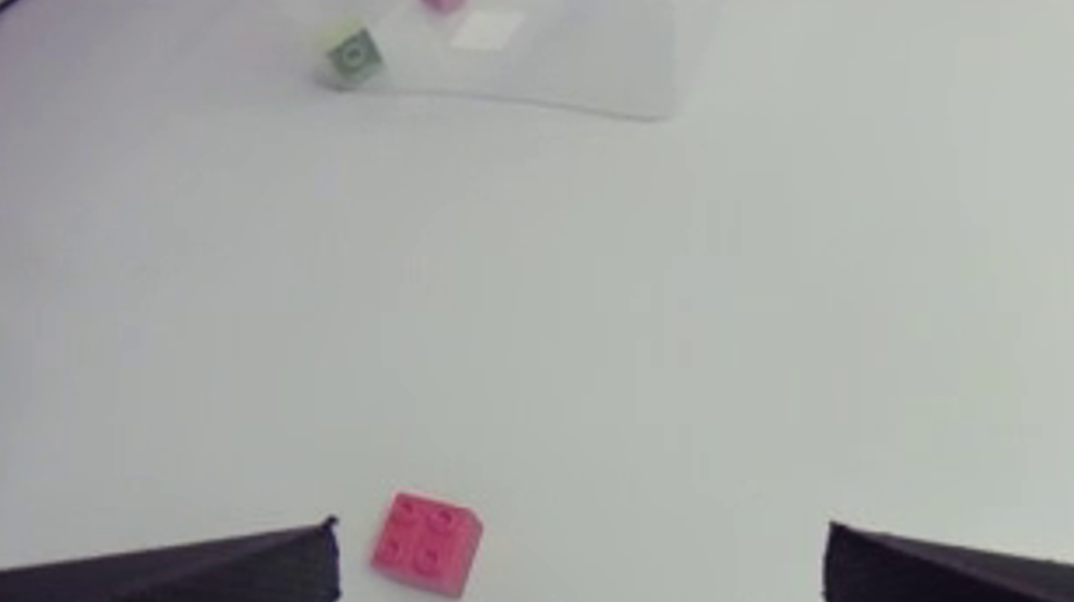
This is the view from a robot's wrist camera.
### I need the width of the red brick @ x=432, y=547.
Approx. 1.5 in

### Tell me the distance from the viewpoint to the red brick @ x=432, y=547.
Approx. 11.0 in

